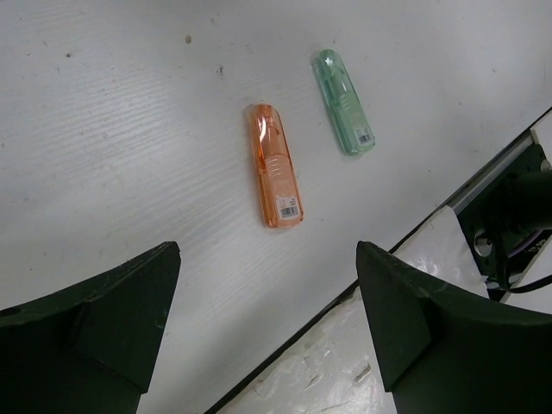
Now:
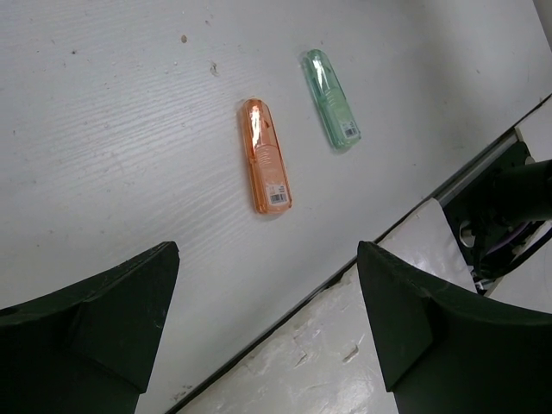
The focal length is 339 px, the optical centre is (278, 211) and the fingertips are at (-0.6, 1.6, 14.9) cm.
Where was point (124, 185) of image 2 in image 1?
[125, 200]
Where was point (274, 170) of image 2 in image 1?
[284, 182]
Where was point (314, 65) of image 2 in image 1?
[326, 67]
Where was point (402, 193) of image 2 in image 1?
[416, 201]
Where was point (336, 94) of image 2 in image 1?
[350, 98]
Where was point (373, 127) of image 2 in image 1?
[387, 131]
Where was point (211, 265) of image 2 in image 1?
[218, 284]
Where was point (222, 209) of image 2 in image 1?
[229, 223]
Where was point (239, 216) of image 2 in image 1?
[247, 231]
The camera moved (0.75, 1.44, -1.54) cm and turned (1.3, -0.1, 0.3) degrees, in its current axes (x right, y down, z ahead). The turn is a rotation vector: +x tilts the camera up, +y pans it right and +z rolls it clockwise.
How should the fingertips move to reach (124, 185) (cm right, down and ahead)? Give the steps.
Match in image 1: (125, 200)
Lens distortion: small
With the camera's turn undone = (125, 200) rotated by (-1.3, 0.1, -0.3) degrees = (126, 208)
Parallax in y = 208 − 185 = 23 px
Pixels from centre = 208 − 211 = -3 px
Depth = (focal length × move down − pixels from centre × move ahead) / parallax = (339 × 1.44 − (-3) × (-1.54)) / 23 = (488.16 − 4.62) / 23 = 483.54 / 23 = 21.0 cm
Right of the camera = (x − centre x) × depth / focal length = (124 − 278) × 21.0 / 339 = -9.5 cm
Down from the camera = (y − centre y) × depth / focal length = (185 − 211) × 21.0 / 339 = -1.6 cm
Offset = (right, down, depth) − fingertips = (-9.5, -1.6, 21.0) − (-0.6, 1.6, 14.9) = (-8.9, -3.2, 6.1) cm
Between the fingers? no
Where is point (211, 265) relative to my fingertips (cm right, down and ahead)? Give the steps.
Match in image 1: (218, 284)
Lens distortion: small
With the camera's turn undone = (218, 284) rotated by (-1.3, 0.1, -0.3) degrees = (219, 292)
Parallax in y = 292 − 265 = 27 px
Pixels from centre = 292 − 211 = 81 px
Depth = (focal length × move down − pixels from centre × move ahead) / parallax = (339 × 1.44 − 81 × (-1.54)) / 27 = (488.16 − (-124.74)) / 27 = 612.9 / 27 = 22.7 cm
Right of the camera = (x − centre x) × depth / focal length = (211 − 278) × 22.7 / 339 = -4.5 cm
Down from the camera = (y − centre y) × depth / focal length = (265 − 211) × 22.7 / 339 = 3.6 cm
Offset = (right, down, depth) − fingertips = (-4.5, 3.6, 22.7) − (-0.6, 1.6, 14.9) = (-3.9, 2.0, 7.8) cm
Between the fingers? no
